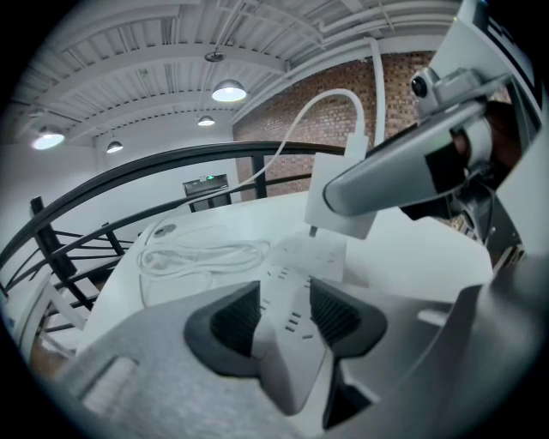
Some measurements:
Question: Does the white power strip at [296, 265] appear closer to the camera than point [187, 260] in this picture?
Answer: yes

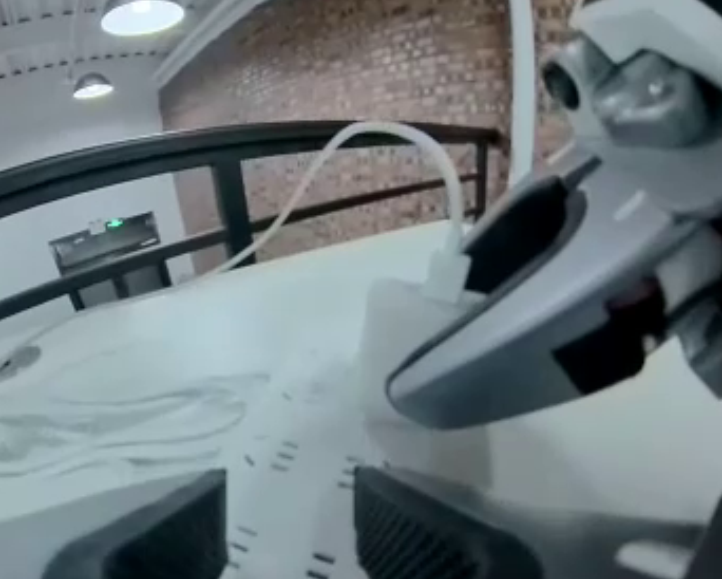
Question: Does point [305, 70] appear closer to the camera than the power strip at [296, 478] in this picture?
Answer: no

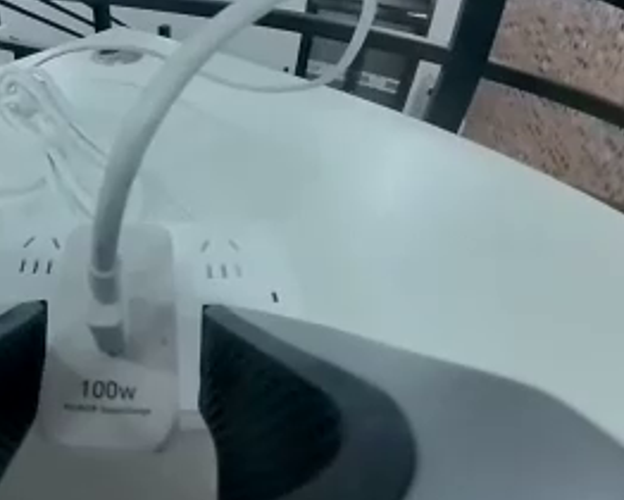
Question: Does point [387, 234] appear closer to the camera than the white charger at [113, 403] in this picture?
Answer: no

